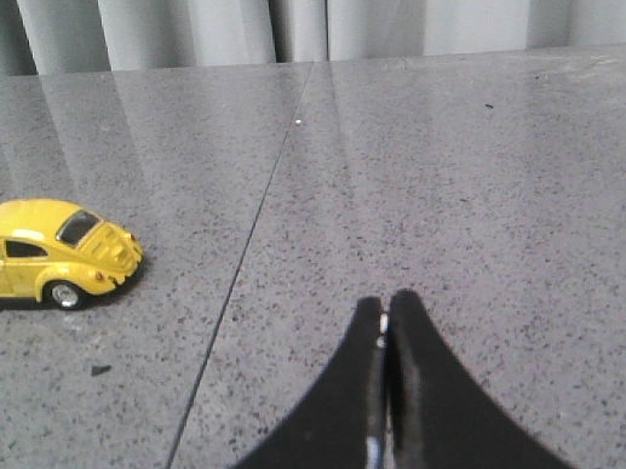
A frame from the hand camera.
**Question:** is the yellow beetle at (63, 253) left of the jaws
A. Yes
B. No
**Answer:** A.

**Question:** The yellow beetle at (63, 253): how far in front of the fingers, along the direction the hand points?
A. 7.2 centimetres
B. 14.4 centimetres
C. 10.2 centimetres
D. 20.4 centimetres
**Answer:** B.

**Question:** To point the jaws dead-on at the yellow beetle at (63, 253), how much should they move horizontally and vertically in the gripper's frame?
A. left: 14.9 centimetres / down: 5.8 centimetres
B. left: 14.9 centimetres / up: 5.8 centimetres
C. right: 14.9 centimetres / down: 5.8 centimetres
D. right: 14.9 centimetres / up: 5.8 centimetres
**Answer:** A.

